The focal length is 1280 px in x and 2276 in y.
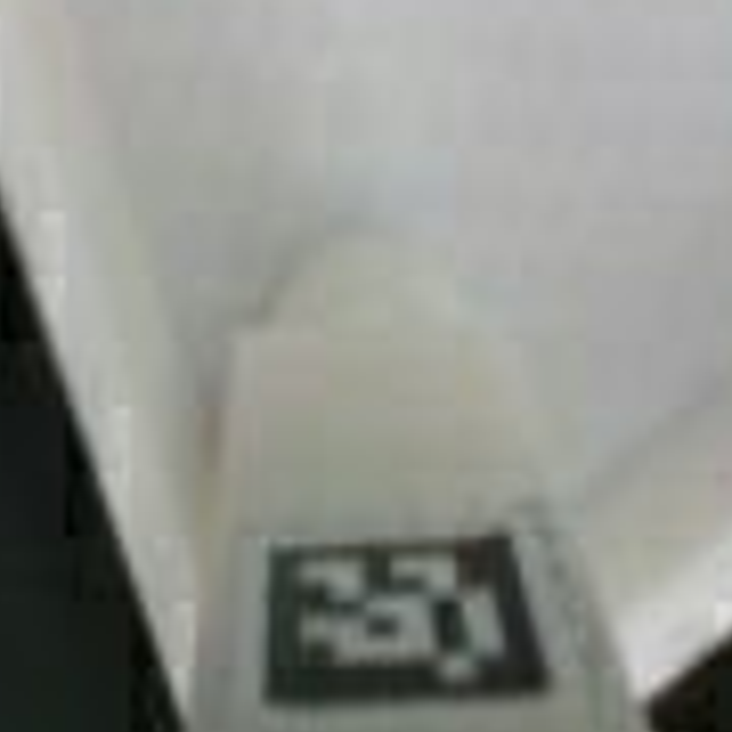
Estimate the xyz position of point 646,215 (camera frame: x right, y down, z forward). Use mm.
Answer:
(38, -11, 177)

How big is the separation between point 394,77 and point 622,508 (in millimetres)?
46

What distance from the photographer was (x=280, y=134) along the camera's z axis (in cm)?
17.4

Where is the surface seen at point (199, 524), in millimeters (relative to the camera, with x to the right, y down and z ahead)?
(-21, 11, 164)

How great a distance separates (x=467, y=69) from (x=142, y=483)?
0.05 metres

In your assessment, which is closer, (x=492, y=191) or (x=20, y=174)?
(x=20, y=174)

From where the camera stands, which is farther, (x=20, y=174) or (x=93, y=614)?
(x=93, y=614)

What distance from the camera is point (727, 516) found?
16.7cm

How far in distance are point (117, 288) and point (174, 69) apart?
0.02m

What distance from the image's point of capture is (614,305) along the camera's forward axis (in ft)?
0.58

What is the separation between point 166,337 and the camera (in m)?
0.18

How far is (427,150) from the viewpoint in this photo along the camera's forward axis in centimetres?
17.5

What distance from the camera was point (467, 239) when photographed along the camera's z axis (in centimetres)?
17.7

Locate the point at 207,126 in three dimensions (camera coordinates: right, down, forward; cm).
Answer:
(-2.1, -1.8, 17.4)

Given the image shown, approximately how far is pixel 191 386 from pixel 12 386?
0.084 feet

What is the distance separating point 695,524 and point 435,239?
1.60 inches

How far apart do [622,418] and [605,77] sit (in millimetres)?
27

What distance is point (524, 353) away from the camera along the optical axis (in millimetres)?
180

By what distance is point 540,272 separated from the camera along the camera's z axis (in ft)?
0.58

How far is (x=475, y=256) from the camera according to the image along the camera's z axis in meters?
0.18

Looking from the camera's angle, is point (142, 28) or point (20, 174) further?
point (142, 28)
